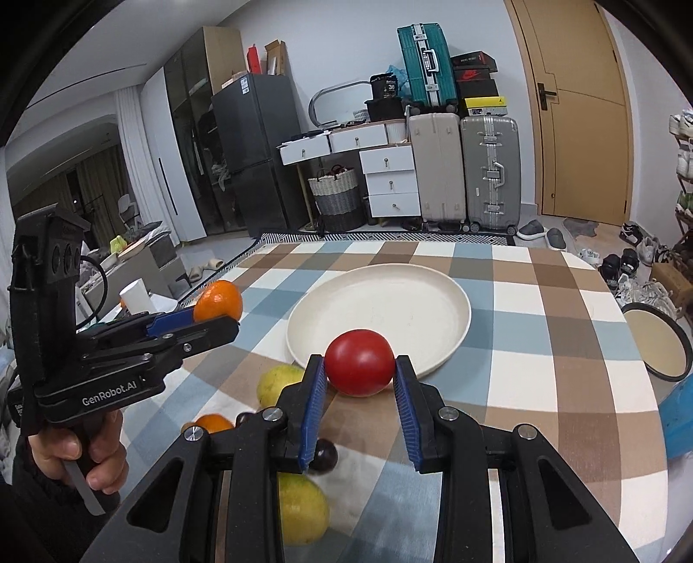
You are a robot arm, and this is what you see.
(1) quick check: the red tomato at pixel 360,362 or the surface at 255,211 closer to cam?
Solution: red tomato at pixel 360,362
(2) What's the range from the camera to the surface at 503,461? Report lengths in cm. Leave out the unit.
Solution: 6.4
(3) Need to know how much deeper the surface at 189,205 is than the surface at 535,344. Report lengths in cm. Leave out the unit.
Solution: 280.6
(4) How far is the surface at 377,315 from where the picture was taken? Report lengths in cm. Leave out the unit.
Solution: 33.8
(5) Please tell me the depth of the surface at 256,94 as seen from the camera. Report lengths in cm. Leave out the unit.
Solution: 177.1
